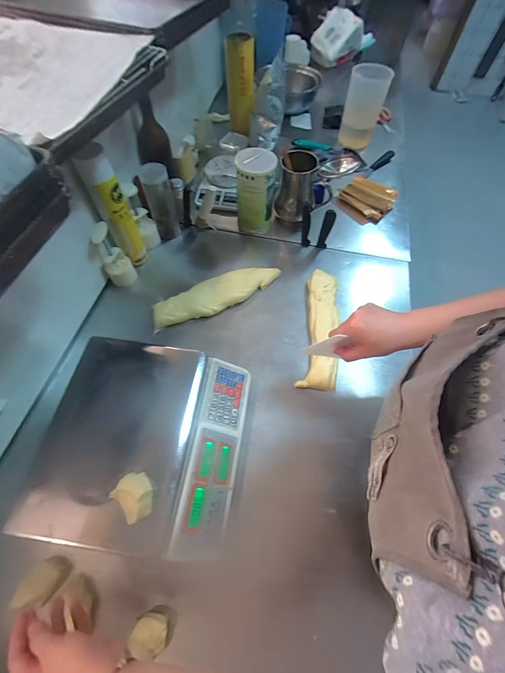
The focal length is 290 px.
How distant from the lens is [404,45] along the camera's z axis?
4.217 feet

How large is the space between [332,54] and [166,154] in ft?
1.681

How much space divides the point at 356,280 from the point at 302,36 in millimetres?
543

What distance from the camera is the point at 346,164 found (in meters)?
0.635

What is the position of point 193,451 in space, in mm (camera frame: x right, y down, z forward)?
(-102, 198, 499)

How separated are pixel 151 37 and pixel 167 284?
67.5 cm

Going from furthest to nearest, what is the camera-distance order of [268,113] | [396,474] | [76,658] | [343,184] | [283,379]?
[343,184]
[268,113]
[283,379]
[76,658]
[396,474]

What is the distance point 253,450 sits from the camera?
59.1 centimetres

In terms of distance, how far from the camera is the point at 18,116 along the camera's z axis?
1.406 ft

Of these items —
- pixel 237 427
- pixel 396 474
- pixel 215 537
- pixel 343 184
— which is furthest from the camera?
pixel 343 184

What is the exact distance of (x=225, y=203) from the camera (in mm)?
852

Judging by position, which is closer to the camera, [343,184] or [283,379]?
[283,379]

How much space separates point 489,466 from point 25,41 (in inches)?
32.61

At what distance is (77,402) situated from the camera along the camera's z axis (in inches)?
20.49

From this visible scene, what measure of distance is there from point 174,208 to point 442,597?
32.65 inches

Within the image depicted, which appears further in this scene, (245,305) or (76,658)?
(245,305)

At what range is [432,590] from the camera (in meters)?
0.189

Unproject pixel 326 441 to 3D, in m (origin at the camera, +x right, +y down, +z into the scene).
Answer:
(0.150, 0.215, 0.588)

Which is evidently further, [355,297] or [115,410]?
[355,297]

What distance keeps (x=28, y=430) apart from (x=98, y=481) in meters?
0.301

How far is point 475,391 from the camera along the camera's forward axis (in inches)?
9.96

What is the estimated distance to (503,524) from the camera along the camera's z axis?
0.167 m

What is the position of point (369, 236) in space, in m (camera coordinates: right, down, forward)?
(0.338, -0.288, 0.835)
